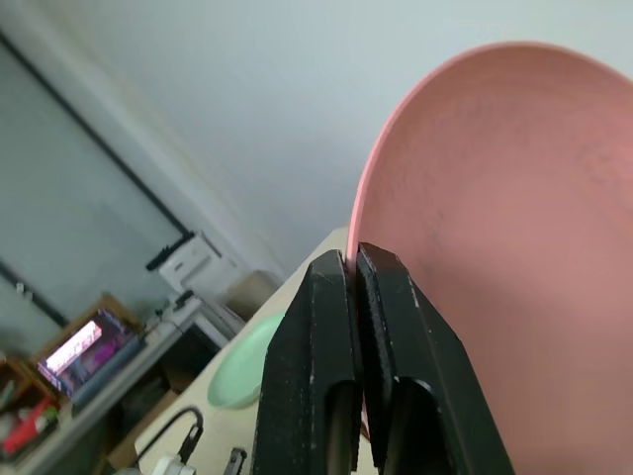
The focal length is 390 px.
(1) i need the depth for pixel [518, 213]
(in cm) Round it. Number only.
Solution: 15
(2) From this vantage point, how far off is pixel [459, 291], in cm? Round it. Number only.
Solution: 13
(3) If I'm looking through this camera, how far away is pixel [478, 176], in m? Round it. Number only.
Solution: 0.14
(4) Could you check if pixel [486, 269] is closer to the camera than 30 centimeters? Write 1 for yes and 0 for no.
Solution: 1
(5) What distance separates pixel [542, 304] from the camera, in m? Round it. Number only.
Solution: 0.14
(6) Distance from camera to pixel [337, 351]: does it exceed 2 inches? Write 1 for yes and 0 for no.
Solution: 1
